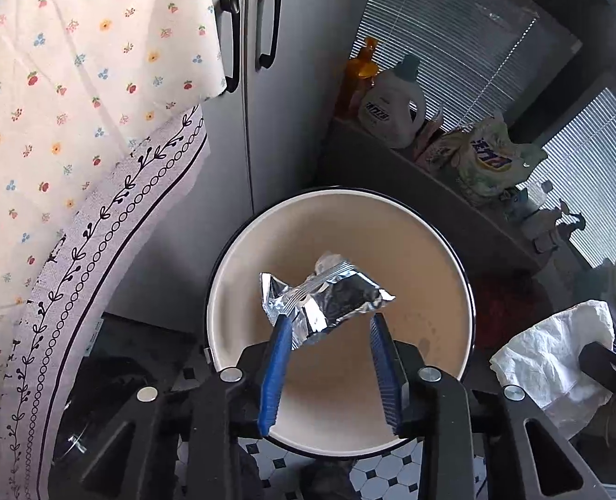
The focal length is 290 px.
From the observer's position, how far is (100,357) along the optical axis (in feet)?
1.080

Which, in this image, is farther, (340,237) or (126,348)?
(126,348)

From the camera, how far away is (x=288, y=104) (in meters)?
0.450

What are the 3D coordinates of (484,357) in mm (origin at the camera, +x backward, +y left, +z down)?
(-916, -695, 434)

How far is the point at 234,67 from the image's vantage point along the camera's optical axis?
0.817ft

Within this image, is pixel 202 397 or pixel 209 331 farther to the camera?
pixel 209 331

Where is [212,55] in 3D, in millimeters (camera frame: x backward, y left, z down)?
(-171, 75, -147)

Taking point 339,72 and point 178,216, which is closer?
point 178,216

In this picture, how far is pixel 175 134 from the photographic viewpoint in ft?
0.774

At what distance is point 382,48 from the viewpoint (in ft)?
1.886

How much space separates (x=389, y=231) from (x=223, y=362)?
0.205 m

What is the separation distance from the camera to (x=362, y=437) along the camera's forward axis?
215 millimetres

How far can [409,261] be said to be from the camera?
0.981 ft

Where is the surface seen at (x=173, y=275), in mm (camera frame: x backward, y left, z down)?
(-454, 233, 44)

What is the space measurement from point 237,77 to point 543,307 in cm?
109.0

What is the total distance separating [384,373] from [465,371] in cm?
19.2

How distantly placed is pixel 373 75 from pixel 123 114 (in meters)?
0.628

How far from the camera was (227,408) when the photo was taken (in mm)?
63

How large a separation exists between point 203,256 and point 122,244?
0.916 feet

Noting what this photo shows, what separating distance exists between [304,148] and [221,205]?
30.8 centimetres

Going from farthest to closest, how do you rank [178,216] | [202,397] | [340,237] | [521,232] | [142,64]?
[521,232]
[178,216]
[340,237]
[142,64]
[202,397]

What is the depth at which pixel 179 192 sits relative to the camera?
301 mm

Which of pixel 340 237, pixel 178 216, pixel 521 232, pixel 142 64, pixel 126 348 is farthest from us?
pixel 521 232
